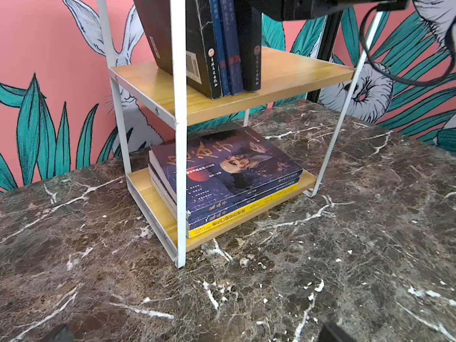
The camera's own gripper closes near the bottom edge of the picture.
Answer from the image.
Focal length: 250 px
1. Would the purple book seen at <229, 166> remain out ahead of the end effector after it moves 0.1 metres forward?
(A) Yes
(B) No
(A)
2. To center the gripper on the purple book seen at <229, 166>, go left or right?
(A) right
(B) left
(A)
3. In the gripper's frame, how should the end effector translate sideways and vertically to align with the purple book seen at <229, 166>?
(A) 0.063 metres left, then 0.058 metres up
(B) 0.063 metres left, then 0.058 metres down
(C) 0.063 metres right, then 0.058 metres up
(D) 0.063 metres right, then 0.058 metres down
(D)
